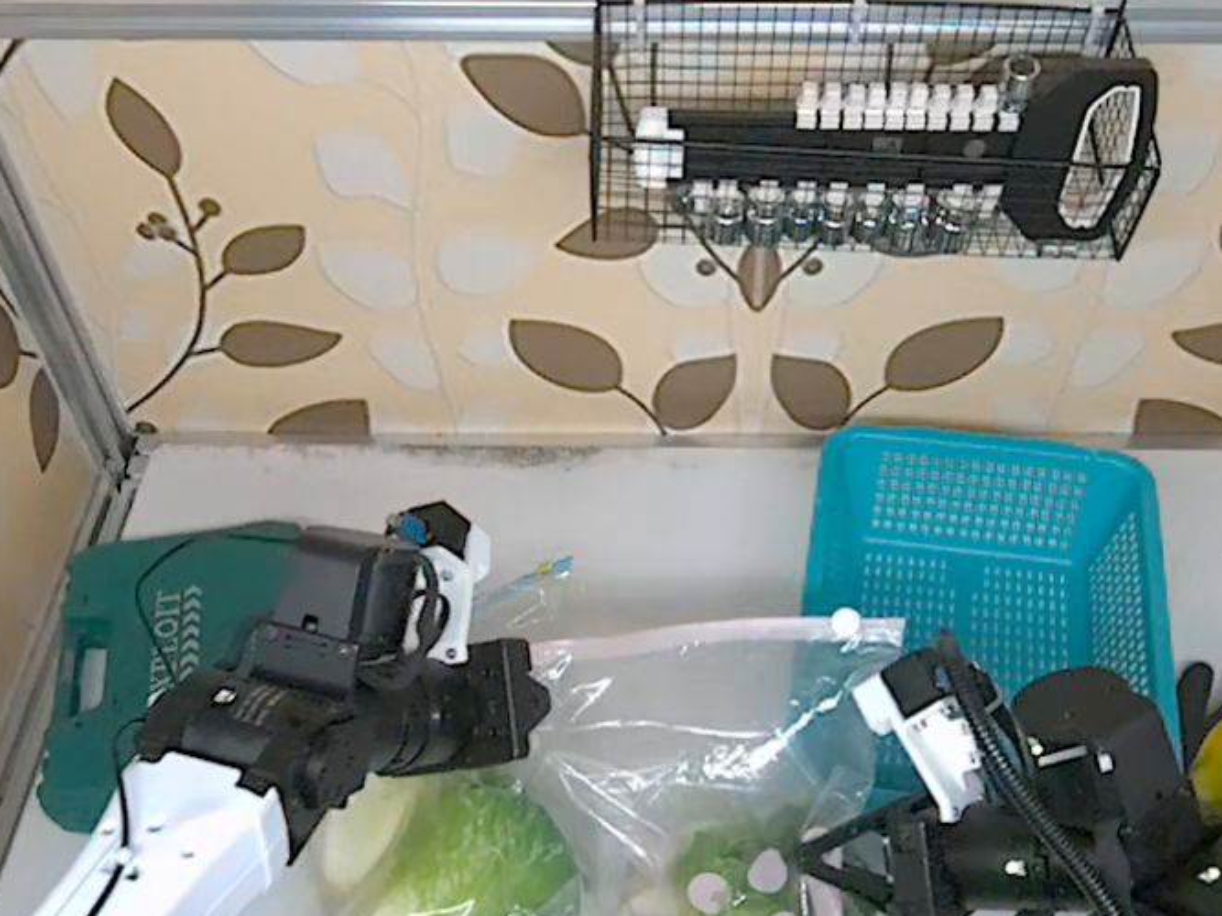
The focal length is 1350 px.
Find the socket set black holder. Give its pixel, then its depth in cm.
(1063, 145), 84.9 cm
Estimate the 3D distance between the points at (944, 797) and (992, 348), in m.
0.590
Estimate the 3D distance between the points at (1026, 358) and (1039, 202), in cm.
32.9
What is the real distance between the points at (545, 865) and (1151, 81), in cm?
61.4
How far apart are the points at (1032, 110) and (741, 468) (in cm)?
46.2
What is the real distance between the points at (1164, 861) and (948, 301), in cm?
62.0
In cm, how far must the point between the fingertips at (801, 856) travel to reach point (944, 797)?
11.1
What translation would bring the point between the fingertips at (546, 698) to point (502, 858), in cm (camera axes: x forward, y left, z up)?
3.9, 3.2, -10.5
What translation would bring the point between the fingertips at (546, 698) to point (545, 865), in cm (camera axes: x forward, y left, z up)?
4.6, 0.5, -11.1
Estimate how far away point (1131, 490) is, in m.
1.063
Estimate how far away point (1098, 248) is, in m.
0.908
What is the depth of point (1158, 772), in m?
0.638
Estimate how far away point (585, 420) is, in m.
1.248
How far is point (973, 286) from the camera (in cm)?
113.9
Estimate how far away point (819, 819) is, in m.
0.780
